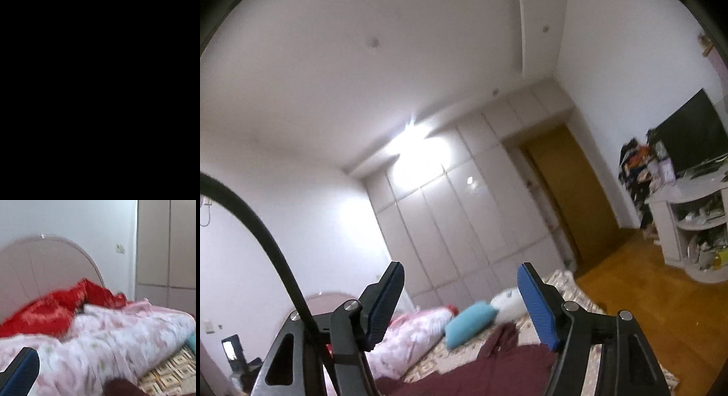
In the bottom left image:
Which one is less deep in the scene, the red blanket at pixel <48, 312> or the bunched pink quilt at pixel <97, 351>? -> The bunched pink quilt is nearer the lens.
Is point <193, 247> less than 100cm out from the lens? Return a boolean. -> False
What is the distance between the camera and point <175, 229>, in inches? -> I'd estimate 91.5in.
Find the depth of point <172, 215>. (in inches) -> About 90.8in.
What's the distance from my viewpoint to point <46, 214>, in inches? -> Estimated at 57.9in.
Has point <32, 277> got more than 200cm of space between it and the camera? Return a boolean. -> False
